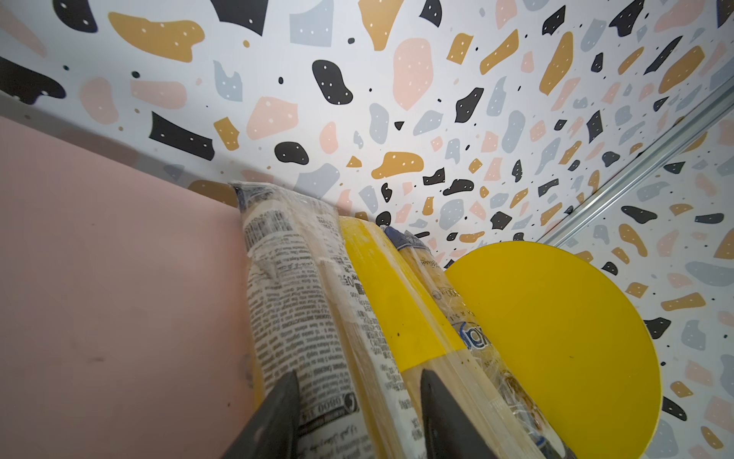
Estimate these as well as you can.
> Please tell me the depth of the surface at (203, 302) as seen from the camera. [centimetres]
12.7
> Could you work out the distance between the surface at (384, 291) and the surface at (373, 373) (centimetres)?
7.7
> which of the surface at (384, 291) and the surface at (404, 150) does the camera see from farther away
surface at (404, 150)
